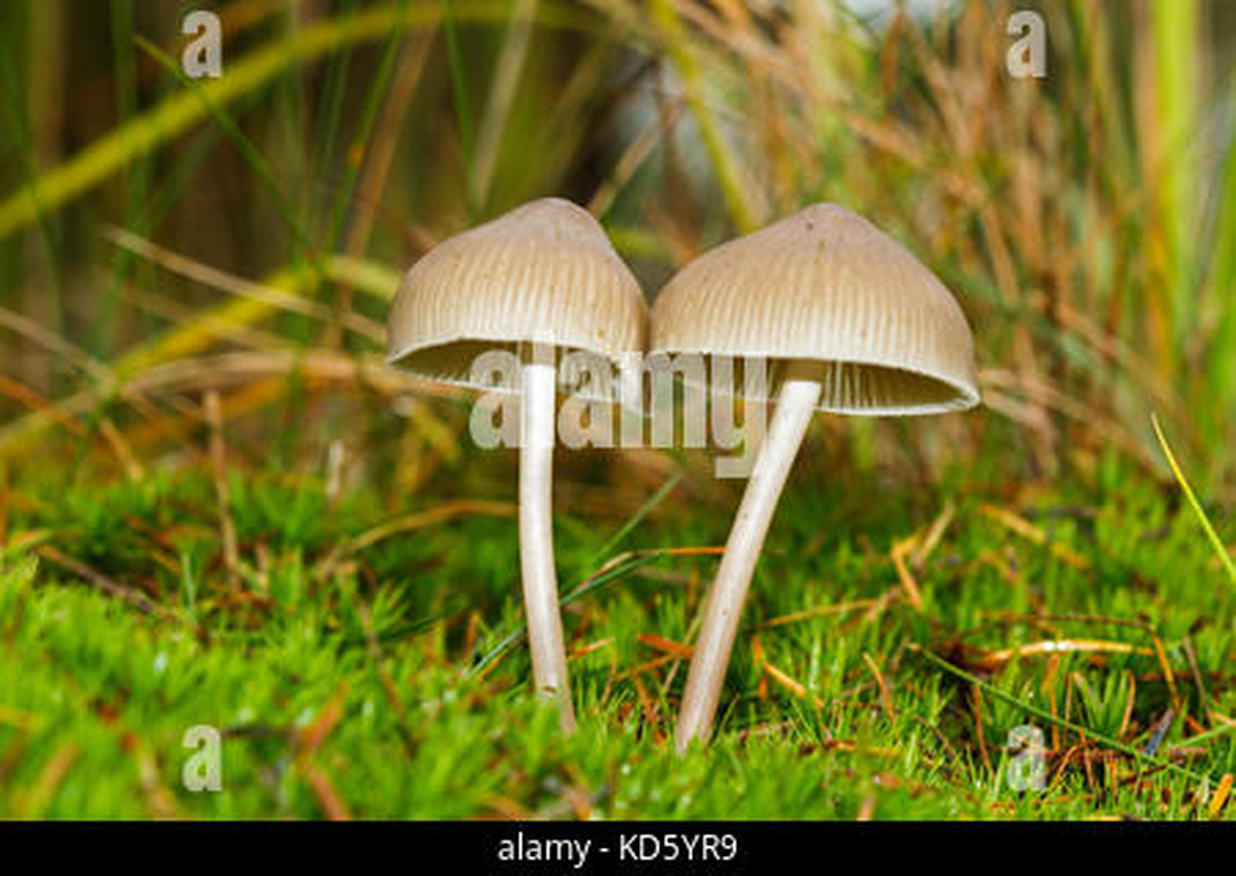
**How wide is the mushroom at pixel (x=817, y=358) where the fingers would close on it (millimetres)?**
24 mm

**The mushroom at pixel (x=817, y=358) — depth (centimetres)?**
13 cm

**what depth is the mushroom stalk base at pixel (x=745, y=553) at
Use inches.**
5 in

